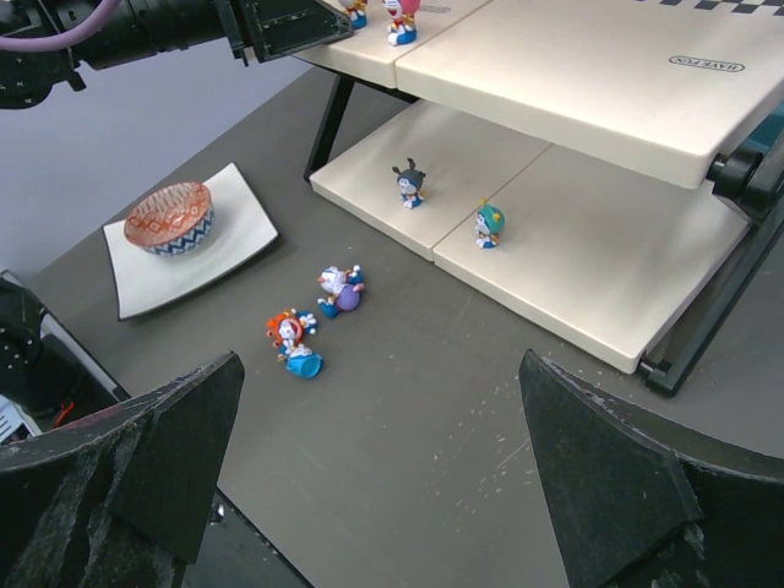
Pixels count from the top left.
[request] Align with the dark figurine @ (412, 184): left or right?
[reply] right
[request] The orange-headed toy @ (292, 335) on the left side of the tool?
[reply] yes
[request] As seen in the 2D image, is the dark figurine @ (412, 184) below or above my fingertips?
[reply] above
